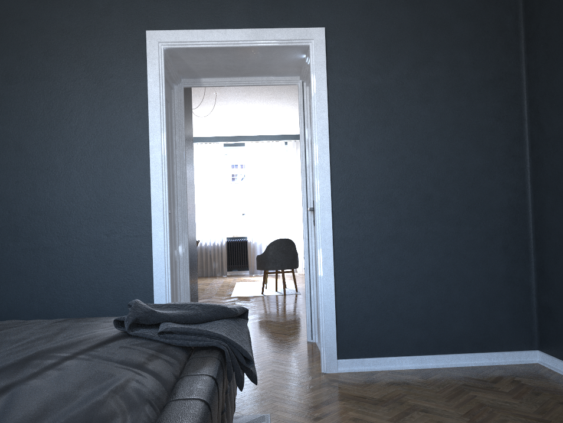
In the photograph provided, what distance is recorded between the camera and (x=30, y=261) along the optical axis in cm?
337

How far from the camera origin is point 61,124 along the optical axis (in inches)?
134

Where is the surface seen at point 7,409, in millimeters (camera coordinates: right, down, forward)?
(-569, 412, 1084)

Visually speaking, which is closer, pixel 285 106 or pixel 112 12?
pixel 112 12

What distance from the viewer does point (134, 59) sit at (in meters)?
3.45

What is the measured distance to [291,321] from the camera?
17.6 feet

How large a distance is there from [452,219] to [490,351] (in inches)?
36.0

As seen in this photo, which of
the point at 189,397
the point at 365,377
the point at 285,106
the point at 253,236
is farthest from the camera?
the point at 253,236

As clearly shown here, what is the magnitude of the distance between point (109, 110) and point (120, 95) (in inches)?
4.8

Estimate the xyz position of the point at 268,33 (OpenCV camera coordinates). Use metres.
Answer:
(-0.08, -1.17, 3.46)

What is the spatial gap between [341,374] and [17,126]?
8.67ft

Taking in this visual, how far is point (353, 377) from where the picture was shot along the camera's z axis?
329 centimetres

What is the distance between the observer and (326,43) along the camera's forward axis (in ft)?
11.5

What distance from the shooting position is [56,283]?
3375 mm

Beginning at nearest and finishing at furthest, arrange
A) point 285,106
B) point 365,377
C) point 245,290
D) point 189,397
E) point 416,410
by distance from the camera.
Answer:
point 189,397
point 416,410
point 365,377
point 245,290
point 285,106

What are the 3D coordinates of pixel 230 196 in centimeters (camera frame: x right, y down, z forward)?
(-110, -32, 1132)

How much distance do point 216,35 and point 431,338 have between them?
2.45 meters

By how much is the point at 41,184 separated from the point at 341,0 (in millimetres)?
2325

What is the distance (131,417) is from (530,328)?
10.3 feet

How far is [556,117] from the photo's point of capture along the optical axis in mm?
3215

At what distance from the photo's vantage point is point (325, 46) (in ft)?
11.4

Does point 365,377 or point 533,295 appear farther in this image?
point 533,295

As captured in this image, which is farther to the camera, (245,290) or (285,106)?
(285,106)
